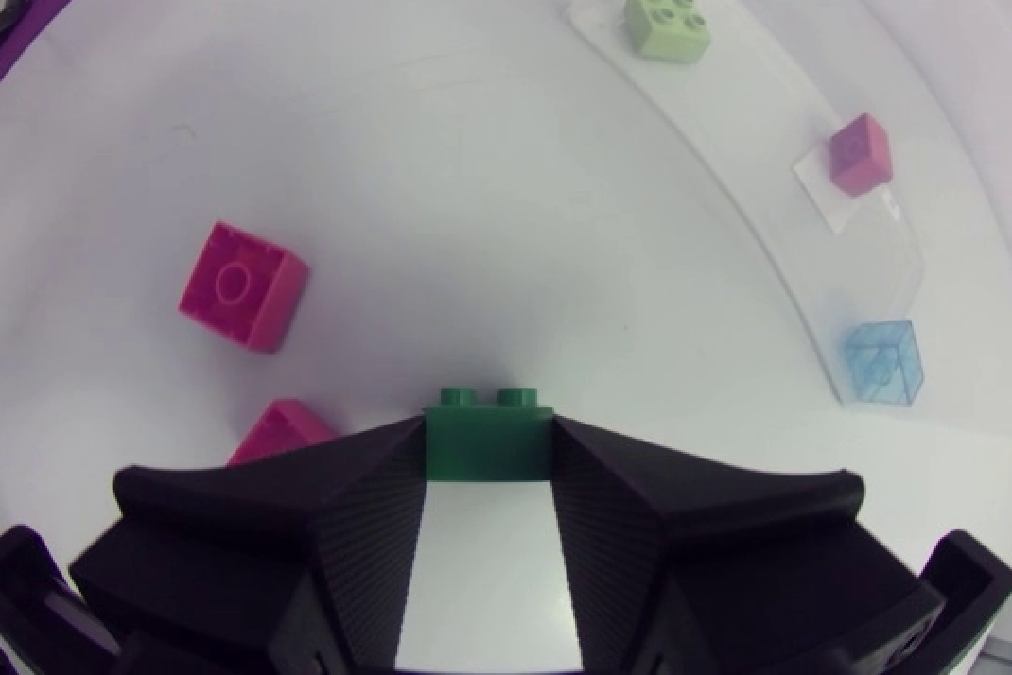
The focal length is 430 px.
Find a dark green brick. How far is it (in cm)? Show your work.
Pixel: (490, 430)
Edges: (488, 403), (488, 481)
Size in the image = 481 − 403 = 78 px
Actual size ≈ 1.8 cm
Depth = focal length × actual size ÷ size in the image = 430 × 1.8 ÷ 78 = 9.9 cm
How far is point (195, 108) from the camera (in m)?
0.145
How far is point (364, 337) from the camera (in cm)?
13.4
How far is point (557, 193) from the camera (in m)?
0.148
